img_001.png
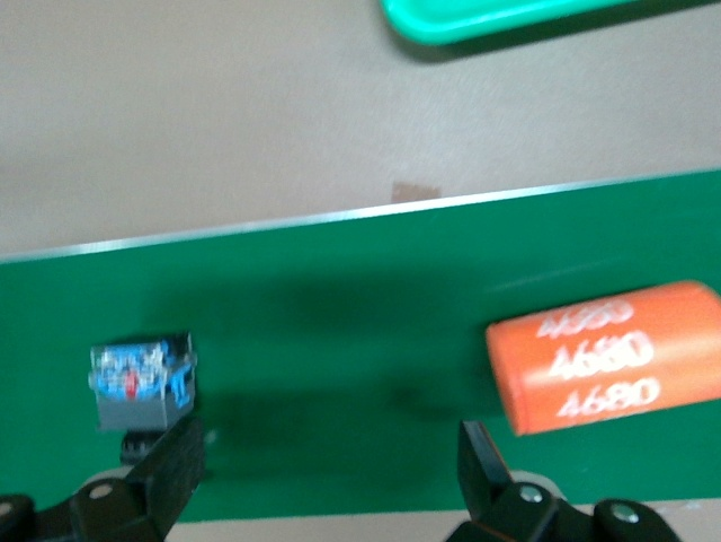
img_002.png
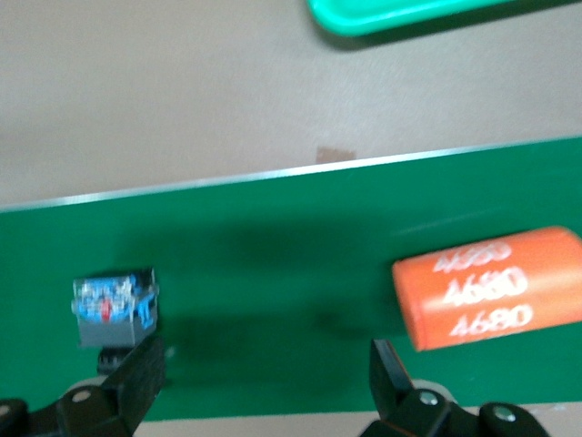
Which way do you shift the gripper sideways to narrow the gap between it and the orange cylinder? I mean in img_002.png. right
